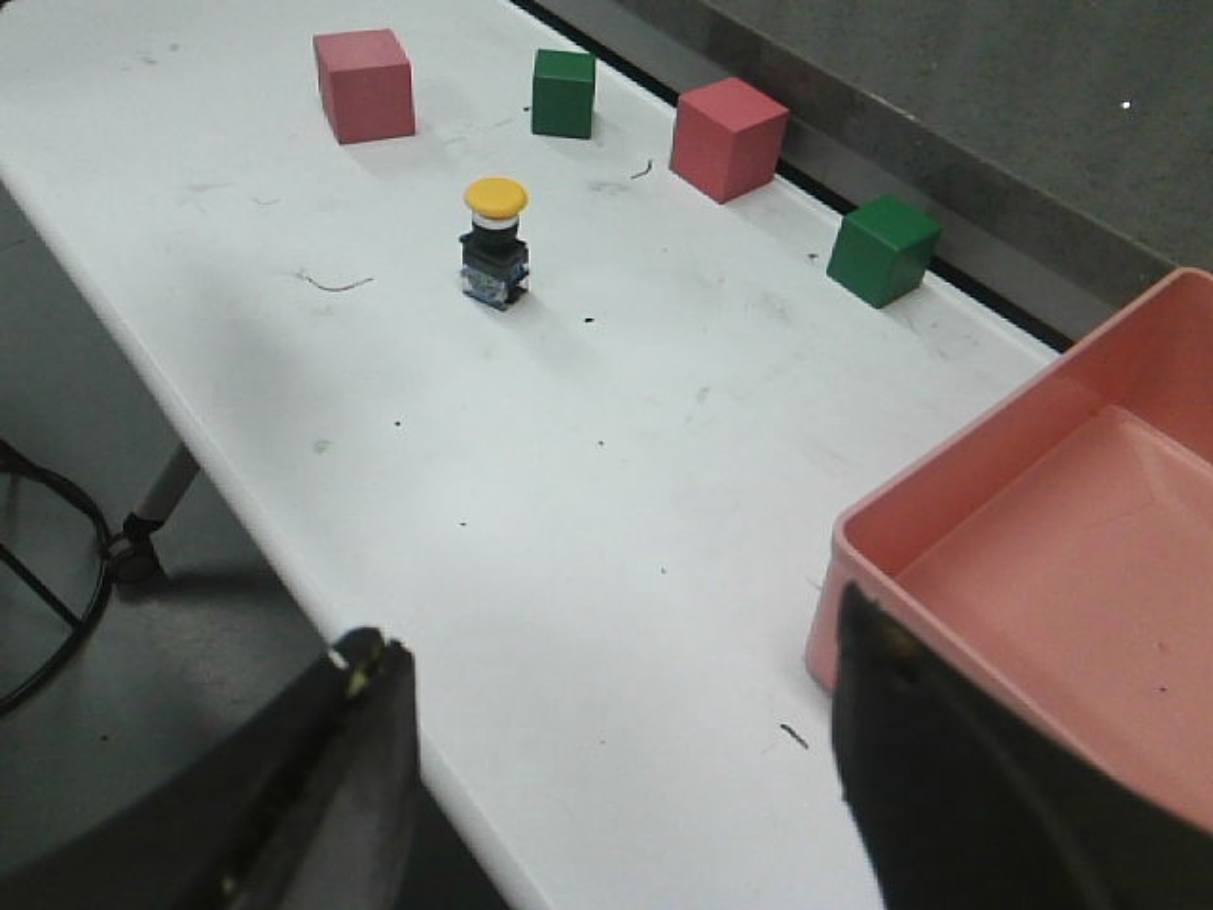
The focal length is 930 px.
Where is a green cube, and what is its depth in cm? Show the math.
Position in the image: (886, 241)
Opposite edges: (862, 297), (902, 203)
Size in the image = √((902 - 862)² + (297 - 203)²) = 102 px
Real size ≈ 6.8 cm
Distance = focal length × real size / size in the image = 930 × 6.8 / 102 = 62.0 cm
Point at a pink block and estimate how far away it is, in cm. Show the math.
Position in the image: (364, 67)
Opposite edges: (321, 90), (409, 79)
Size in the image = √((409 - 321)² + (90 - 79)²) = 89 px
Real size ≈ 6.5 cm
Distance = focal length × real size / size in the image = 930 × 6.5 / 89 = 67.9 cm
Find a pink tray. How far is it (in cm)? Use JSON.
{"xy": [1043, 548], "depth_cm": 50.4}
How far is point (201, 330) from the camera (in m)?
0.567
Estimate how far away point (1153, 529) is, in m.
0.519
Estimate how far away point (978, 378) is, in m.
0.600
